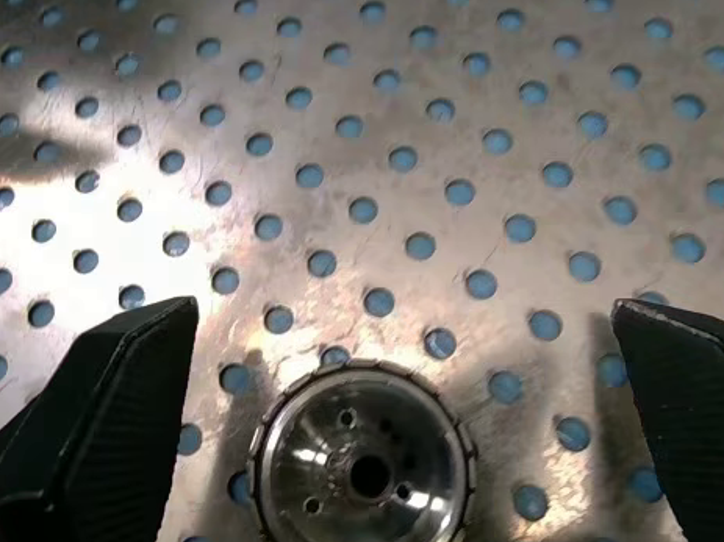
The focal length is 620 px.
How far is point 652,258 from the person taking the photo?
12.5cm

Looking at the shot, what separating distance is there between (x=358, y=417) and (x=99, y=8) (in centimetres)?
12.7

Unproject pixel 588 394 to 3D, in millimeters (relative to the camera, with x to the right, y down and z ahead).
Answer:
(43, 23, 118)

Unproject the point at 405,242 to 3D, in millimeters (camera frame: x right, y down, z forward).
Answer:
(9, -6, 132)

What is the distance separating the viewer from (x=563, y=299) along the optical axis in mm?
124

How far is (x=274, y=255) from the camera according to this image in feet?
0.44

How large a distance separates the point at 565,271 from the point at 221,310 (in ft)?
0.23

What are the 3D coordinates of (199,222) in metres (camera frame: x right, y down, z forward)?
(-0.037, -0.011, 0.137)

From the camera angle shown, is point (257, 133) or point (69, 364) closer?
point (69, 364)

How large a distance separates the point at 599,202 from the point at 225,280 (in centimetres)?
8.1

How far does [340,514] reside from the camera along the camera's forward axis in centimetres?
10.5

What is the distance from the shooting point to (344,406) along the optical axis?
0.367 ft

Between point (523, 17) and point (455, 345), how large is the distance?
0.08 meters

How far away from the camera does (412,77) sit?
0.14m

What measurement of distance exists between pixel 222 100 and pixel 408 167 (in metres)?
0.05

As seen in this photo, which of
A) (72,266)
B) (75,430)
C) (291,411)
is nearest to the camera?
(75,430)

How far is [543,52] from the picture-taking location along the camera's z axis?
0.14 metres

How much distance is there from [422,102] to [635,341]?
0.07m

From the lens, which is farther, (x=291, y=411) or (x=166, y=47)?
(x=166, y=47)

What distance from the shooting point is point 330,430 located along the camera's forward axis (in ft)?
0.36

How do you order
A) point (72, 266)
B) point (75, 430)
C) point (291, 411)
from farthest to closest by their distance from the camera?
1. point (72, 266)
2. point (291, 411)
3. point (75, 430)

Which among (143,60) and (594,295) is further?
(143,60)

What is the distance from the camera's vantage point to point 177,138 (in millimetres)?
141
